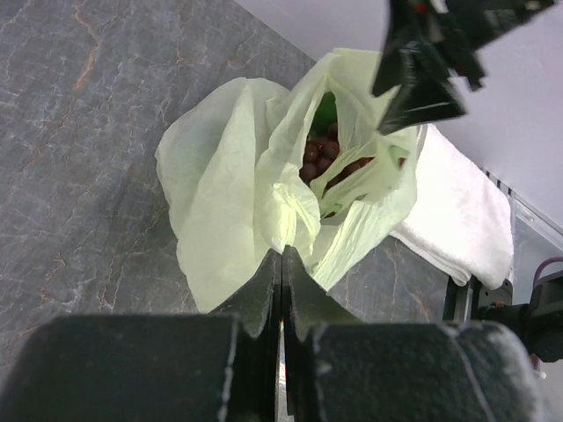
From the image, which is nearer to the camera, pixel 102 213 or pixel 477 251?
pixel 102 213

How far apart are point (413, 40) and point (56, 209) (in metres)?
0.334

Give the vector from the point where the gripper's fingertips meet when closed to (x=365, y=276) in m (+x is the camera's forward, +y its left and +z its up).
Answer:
(0.293, -0.103, -0.064)

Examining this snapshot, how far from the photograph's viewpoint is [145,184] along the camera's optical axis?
0.365 metres

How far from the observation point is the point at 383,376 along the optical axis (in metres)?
0.031

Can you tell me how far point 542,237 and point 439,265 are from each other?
0.305m

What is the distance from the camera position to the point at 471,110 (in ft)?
1.883

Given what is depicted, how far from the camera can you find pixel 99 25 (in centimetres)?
41.3

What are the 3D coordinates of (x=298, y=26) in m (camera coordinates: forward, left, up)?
(0.565, -0.020, 0.306)

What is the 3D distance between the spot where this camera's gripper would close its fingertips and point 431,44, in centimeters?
19.0

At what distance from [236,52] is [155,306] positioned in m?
0.364

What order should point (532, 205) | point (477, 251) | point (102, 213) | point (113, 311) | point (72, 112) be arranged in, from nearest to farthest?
1. point (113, 311)
2. point (102, 213)
3. point (72, 112)
4. point (477, 251)
5. point (532, 205)

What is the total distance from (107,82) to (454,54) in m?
0.357

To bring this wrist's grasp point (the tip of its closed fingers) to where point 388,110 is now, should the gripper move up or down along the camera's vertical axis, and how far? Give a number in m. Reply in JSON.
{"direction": "up", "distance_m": 0.109}

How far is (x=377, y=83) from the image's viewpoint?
13.77 inches

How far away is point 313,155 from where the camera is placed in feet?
1.365

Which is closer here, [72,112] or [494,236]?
[72,112]

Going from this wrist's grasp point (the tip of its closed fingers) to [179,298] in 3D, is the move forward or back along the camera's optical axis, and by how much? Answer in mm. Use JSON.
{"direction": "forward", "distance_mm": 187}

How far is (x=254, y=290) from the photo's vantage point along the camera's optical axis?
0.097 metres

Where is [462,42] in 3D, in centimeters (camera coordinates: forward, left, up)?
(24.0, -12.3, 11.9)

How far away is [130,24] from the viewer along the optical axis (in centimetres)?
43.3

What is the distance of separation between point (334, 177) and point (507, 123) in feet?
1.182

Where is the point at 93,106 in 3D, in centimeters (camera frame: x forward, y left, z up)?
(37.2, 21.0, 11.5)

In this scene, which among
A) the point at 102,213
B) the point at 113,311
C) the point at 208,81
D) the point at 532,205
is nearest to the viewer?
the point at 113,311

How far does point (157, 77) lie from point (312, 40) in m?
0.281

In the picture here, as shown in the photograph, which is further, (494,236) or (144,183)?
(494,236)

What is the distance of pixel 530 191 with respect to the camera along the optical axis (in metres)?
0.654
